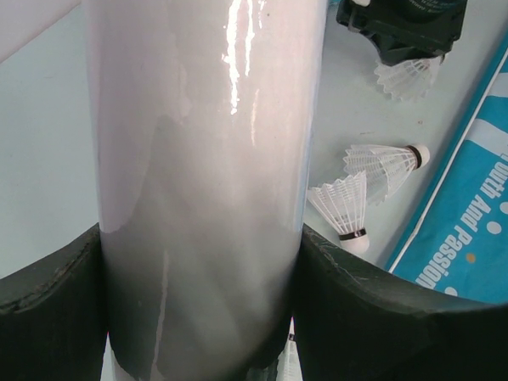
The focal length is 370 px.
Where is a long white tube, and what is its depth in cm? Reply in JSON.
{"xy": [205, 41], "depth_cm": 7.7}
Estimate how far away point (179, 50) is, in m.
0.078
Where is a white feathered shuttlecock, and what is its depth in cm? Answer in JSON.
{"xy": [407, 79], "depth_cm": 41.3}
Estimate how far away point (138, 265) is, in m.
0.096
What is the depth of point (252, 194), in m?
0.089
